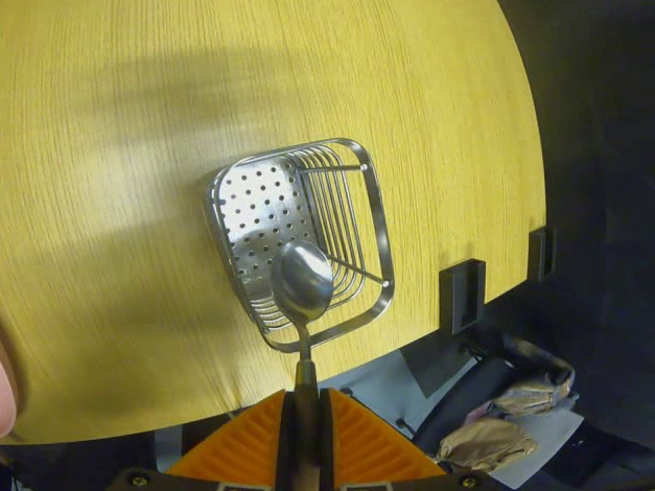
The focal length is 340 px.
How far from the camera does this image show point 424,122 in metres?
0.32

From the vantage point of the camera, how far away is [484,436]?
0.79 meters

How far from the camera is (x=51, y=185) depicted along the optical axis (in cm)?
17.8

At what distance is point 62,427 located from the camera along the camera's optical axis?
18.9cm

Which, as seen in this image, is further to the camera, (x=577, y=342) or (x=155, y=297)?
(x=577, y=342)

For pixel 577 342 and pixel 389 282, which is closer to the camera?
pixel 389 282

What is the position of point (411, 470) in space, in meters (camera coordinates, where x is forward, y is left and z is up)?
(0.075, -0.025, -0.073)

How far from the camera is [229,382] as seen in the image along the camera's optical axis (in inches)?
10.19

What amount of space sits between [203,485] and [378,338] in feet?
0.92

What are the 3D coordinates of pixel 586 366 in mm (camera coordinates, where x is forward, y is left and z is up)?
(764, -804, -406)

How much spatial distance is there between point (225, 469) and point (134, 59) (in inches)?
11.16

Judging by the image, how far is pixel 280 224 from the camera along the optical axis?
0.836ft

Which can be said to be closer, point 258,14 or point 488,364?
point 258,14

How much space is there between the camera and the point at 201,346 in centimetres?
24.5

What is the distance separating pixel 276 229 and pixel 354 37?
0.22 metres

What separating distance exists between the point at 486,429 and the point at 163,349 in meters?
1.00

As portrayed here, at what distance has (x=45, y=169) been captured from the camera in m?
0.17

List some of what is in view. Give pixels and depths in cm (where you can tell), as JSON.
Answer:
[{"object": "wire cutlery holder", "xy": [303, 232]}, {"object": "spoon", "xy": [303, 290]}, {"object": "worktop", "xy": [159, 83], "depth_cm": 20.2}]
